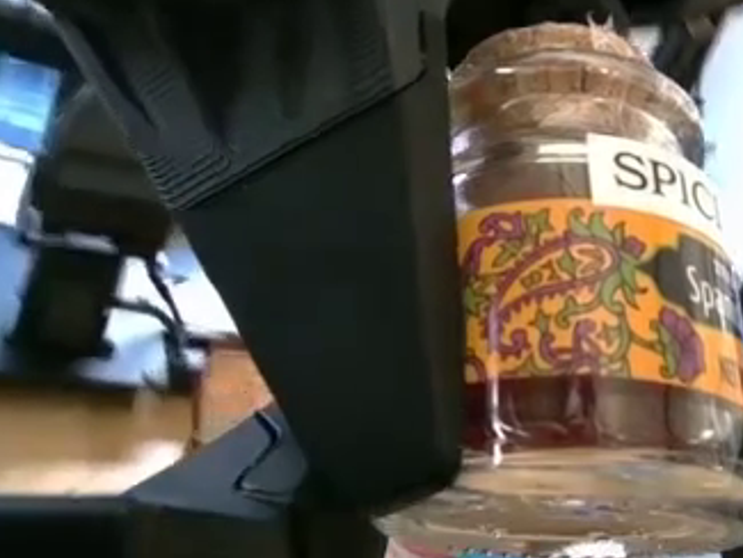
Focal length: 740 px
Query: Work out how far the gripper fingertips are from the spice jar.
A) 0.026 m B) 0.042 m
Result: B
